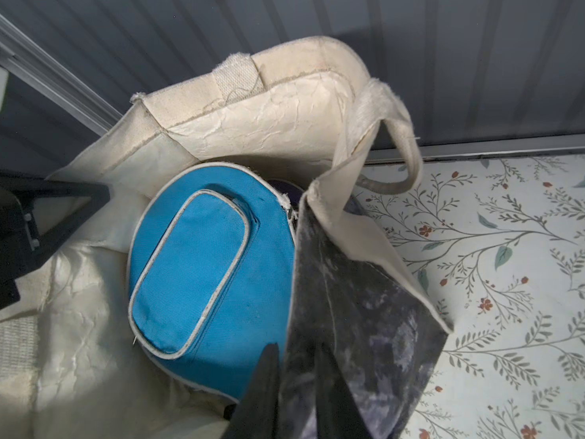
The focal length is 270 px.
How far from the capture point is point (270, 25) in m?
0.311

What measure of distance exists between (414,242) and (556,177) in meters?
0.193

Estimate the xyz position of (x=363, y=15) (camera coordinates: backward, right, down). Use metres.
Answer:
(-0.274, 0.076, -0.203)

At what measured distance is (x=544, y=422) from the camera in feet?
0.852

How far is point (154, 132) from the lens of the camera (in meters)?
0.235

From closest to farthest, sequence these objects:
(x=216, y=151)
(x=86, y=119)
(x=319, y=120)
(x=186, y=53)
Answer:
(x=319, y=120) < (x=216, y=151) < (x=186, y=53) < (x=86, y=119)

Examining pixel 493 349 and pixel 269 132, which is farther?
pixel 493 349

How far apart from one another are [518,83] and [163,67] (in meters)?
0.484

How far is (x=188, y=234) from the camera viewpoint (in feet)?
0.820

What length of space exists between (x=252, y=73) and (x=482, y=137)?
352 millimetres

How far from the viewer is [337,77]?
0.613ft

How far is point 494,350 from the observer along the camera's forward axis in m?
0.294

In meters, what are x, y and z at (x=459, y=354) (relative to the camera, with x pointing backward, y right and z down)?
(-0.305, 0.192, 0.144)

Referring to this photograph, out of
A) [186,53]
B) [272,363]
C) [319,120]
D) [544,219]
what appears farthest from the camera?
[186,53]

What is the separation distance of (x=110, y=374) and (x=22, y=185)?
163 millimetres

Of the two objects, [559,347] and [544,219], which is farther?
[544,219]

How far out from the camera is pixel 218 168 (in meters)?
0.242

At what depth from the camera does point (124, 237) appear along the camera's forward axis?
290 millimetres

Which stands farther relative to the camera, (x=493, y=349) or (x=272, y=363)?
(x=493, y=349)

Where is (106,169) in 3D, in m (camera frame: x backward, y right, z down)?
(-0.246, -0.167, -0.043)

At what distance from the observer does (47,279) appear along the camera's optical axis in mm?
249

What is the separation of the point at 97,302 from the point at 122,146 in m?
0.141

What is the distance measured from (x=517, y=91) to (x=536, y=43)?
5.7 cm
